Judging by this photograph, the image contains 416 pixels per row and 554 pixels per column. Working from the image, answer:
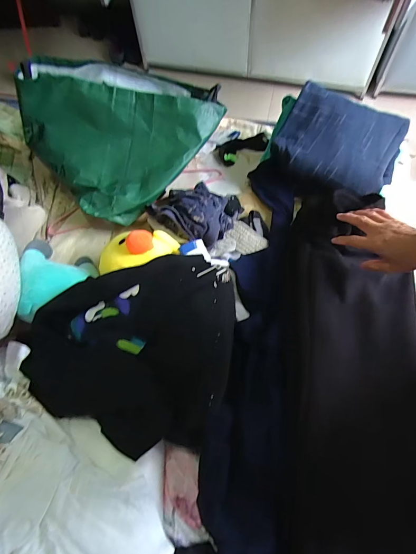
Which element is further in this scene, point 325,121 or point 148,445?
point 325,121

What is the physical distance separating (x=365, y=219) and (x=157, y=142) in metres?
0.457

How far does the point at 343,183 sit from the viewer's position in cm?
64.1

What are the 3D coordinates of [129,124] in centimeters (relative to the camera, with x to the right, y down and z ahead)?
(-17.1, -33.0, 68.0)

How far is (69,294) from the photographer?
52.1 cm

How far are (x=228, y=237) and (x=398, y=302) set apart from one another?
0.344 m

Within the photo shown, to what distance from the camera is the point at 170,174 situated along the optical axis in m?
0.692

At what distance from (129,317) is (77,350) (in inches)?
4.30

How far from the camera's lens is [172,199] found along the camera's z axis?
705mm

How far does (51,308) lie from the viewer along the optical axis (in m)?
0.523

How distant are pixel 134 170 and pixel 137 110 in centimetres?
12.2

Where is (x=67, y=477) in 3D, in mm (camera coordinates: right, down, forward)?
(-191, 273, 427)

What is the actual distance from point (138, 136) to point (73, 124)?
143 millimetres

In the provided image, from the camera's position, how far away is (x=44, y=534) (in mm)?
400

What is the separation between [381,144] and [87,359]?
2.300 ft

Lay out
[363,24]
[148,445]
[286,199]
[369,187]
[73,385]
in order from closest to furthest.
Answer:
[148,445]
[73,385]
[369,187]
[286,199]
[363,24]

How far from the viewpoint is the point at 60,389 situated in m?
0.495

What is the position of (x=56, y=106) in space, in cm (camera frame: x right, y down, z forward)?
(-32.3, -36.2, 66.7)

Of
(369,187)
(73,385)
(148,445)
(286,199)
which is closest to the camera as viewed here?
(148,445)

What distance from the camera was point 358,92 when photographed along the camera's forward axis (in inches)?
63.10

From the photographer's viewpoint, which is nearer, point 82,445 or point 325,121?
point 82,445

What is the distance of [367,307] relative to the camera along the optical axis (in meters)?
0.559
